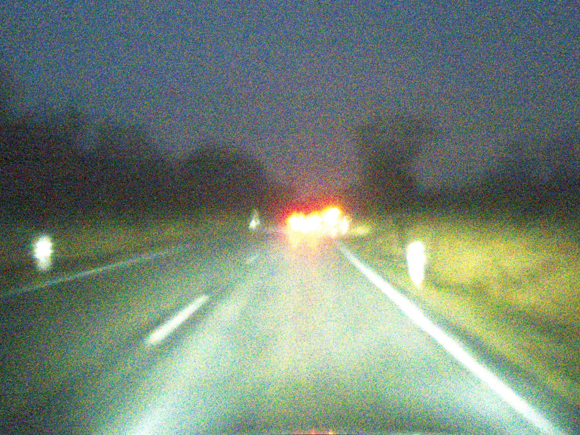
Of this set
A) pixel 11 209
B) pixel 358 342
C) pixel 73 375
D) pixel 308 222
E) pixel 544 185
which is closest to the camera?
pixel 73 375

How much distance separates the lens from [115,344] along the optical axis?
694 cm

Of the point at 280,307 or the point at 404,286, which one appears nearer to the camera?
the point at 280,307

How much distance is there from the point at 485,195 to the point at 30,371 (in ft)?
82.7

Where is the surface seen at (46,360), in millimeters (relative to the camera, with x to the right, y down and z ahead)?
(-2527, 1412, 6182)

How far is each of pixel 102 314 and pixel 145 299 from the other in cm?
171

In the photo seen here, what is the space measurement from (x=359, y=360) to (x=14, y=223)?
19157mm

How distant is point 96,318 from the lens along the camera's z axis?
28.2 feet

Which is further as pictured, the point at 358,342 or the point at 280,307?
the point at 280,307

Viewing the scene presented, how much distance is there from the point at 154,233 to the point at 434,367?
3205 cm

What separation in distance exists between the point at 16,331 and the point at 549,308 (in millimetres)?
8746

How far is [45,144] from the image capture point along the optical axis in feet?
87.2

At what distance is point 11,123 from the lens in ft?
97.3

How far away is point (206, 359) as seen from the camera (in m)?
6.34

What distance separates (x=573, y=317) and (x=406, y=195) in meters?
49.8

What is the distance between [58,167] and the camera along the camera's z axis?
87.6 feet

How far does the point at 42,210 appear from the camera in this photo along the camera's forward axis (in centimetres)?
2580

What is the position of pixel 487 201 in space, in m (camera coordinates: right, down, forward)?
(8.93, -0.68, 26.23)

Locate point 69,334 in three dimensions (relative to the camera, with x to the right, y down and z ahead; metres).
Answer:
(-2.85, 1.44, 7.69)

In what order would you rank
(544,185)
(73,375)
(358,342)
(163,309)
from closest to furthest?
(73,375), (358,342), (163,309), (544,185)

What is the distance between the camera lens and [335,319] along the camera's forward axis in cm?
883

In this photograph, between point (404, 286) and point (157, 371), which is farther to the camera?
point (404, 286)

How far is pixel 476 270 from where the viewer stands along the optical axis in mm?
16875
